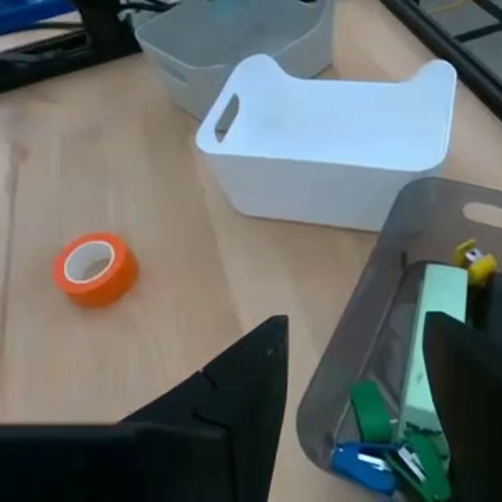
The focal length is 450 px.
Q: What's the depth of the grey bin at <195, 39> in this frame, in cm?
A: about 52.6 centimetres
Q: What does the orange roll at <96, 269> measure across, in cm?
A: about 6.0 centimetres
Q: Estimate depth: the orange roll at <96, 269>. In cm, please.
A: about 38.5 centimetres
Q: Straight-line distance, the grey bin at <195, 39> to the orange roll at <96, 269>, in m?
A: about 0.303 metres
